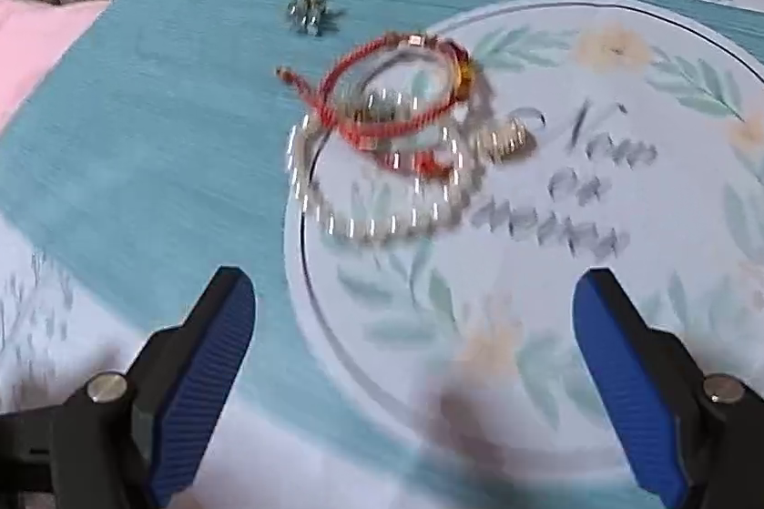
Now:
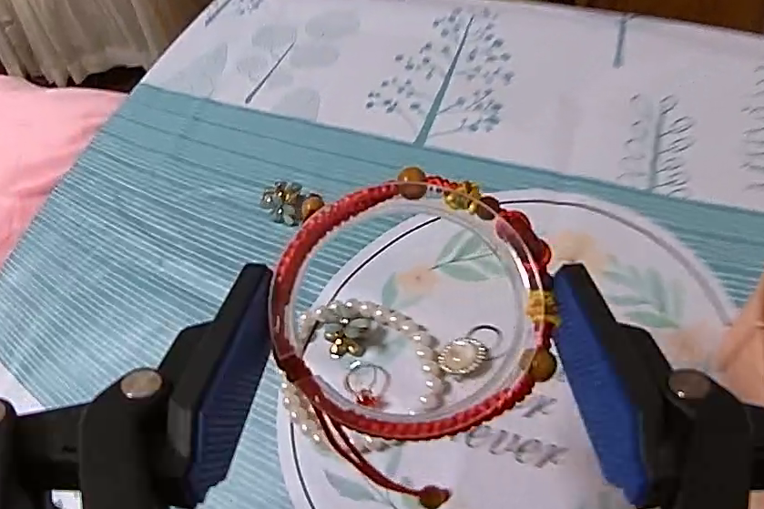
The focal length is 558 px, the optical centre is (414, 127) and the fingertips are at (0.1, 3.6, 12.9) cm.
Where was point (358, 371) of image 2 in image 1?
[382, 156]
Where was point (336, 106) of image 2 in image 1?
out of view
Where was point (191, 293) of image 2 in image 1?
[206, 109]
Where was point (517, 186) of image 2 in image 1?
out of view
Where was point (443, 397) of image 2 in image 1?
[480, 182]
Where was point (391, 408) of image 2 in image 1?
[419, 196]
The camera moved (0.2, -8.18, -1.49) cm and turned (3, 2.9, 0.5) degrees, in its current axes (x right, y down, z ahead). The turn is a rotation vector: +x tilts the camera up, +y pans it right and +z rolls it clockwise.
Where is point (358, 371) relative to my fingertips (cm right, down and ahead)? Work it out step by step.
In image 1: (382, 156)
Lens distortion: too large to triangulate
Depth by eye ≈ 22.5 cm
Right of the camera ≈ -2.4 cm
Down from the camera ≈ 10.5 cm
From the fingertips = (right, down, depth) − fingertips = (-2.4, 10.5, 22.5) − (0.1, 3.6, 12.9) = (-2.5, 6.9, 9.6) cm
Between the fingers? no
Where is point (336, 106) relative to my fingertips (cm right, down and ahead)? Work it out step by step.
In image 1: out of view, so can't triangulate
Depth by eye ≈ 34.3 cm
Right of the camera = (x − centre x) × depth / focal length = (336 − 414) × 34.3 / 558 = -4.8 cm
Down from the camera = (y − centre y) × depth / focal length = (106 − 127) × 34.3 / 558 = -1.3 cm
From the fingertips = (right, down, depth) − fingertips = (-4.8, -1.3, 34.3) − (0.1, 3.6, 12.9) = (-4.9, -4.9, 21.4) cm
Between the fingers? no
